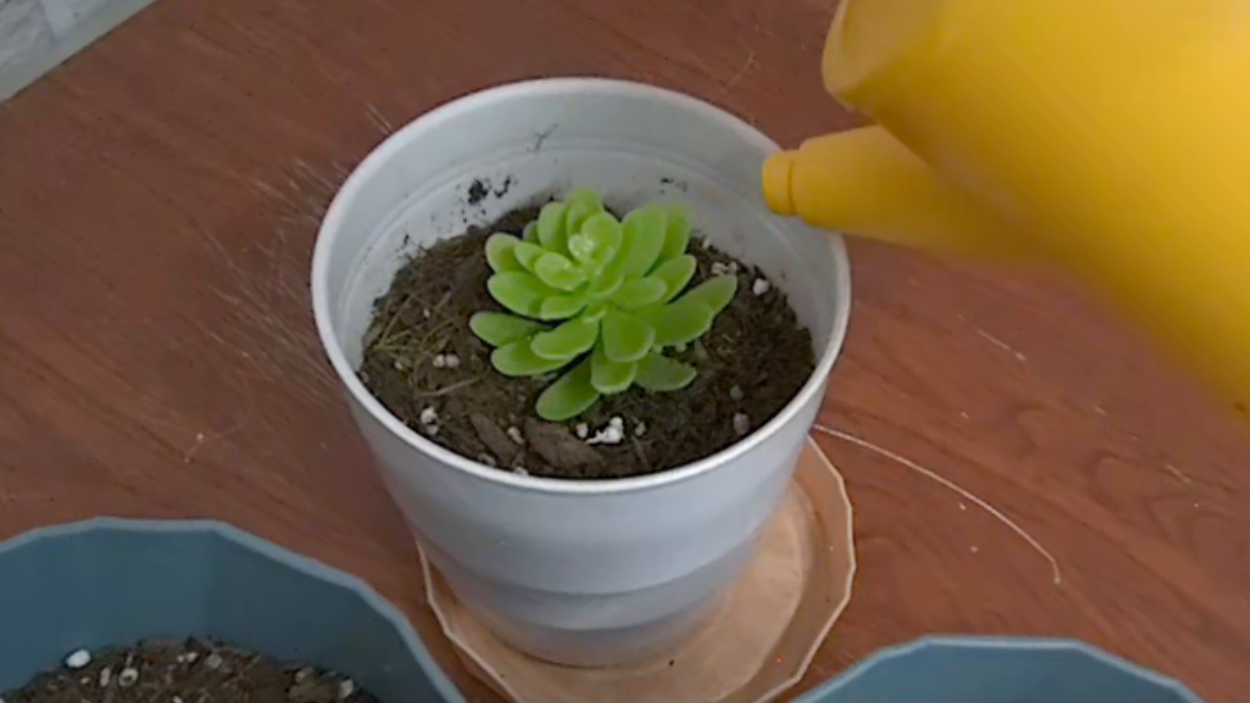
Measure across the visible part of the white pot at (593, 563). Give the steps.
True size ≈ 14.3 cm
Edge pixels: (437, 109), (744, 561)
Apparent size = √((744 - 437)² + (561 - 109)²) = 546 px
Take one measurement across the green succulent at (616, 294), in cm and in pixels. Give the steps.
True size ≈ 6.1 cm
Edge pixels: (494, 365), (688, 253)
Apparent size = √((688 - 494)² + (365 - 253)²) = 224 px
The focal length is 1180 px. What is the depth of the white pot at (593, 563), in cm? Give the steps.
Depth = focal length · true size / apparent size = 1180 · 14.3 / 546 = 30.9 cm
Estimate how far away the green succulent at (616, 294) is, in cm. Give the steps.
Depth = focal length · true size / apparent size = 1180 · 6.1 / 224 = 32.1 cm
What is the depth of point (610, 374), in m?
0.304
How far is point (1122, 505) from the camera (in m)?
0.433
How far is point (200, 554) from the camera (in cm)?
25.5
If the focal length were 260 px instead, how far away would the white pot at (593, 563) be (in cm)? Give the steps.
Depth = focal length · true size / apparent size = 260 · 14.3 / 546 = 6.8 cm
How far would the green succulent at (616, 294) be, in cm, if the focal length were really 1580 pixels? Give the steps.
Depth = focal length · true size / apparent size = 1580 · 6.1 / 224 = 43.0 cm
